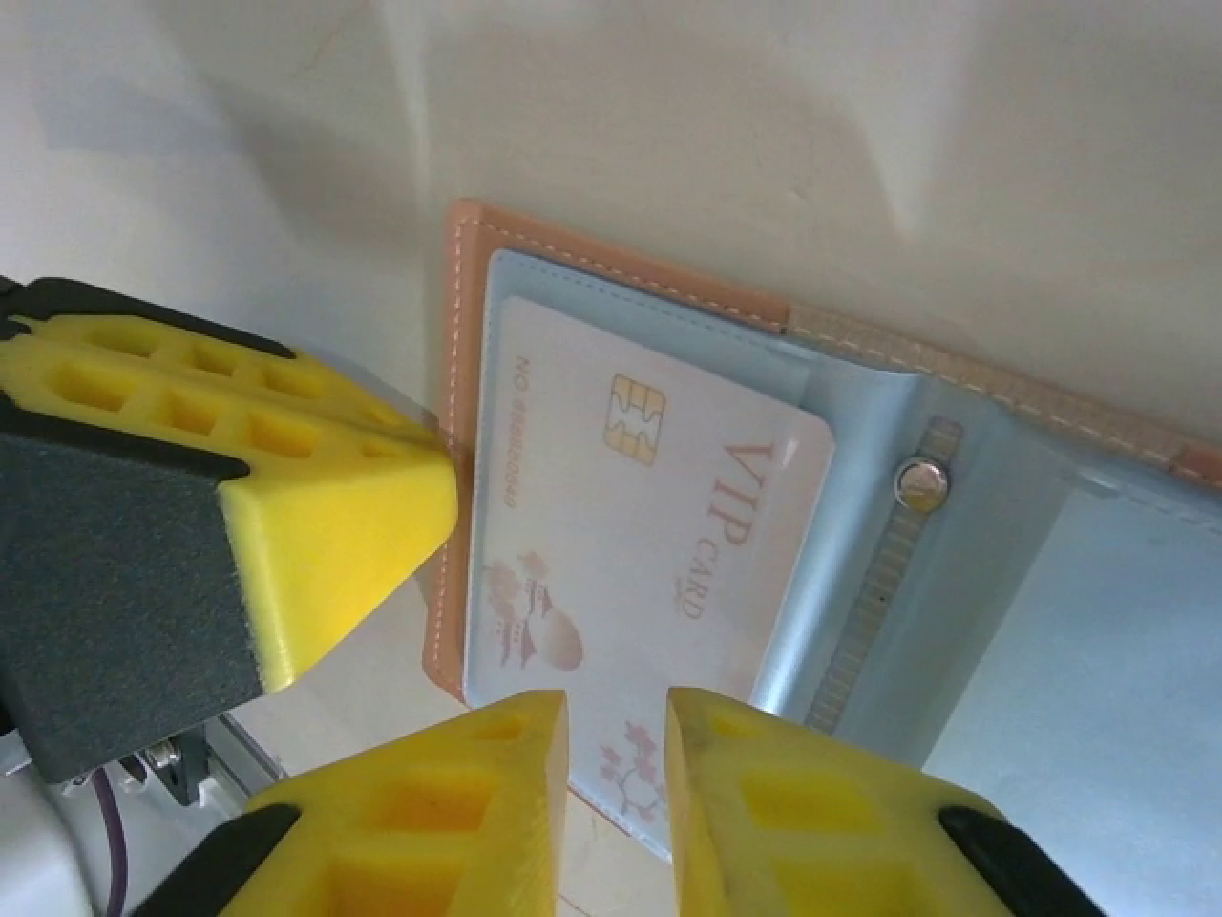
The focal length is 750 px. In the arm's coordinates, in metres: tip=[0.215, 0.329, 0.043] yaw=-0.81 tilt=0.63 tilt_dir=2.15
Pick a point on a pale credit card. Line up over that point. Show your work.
Pale credit card: at (648, 516)
Going straight down, the gripper lands at: (705, 644)
Offset right in the image ~ -0.010 m
Offset up in the image ~ 0.018 m
Image right, in the arm's axes = (cos(yaw), sin(yaw)) = (cos(-0.81), sin(-0.81)) = (0.689, -0.724)
Image up, in the arm's axes = (-sin(yaw), cos(yaw)) = (0.724, 0.689)
Move = offset right * image right + offset up * image up = -0.010 * (0.689, -0.724) + 0.018 * (0.724, 0.689) = (0.006, 0.020) m
Target = tip + move = (0.215, 0.329) + (0.006, 0.020) = (0.221, 0.349) m
Length of the move = sqrt(0.006**2 + 0.020**2) = 0.021 m
Lined up to begin with (within 0.02 m)? 0.021 >= 0.02, so no
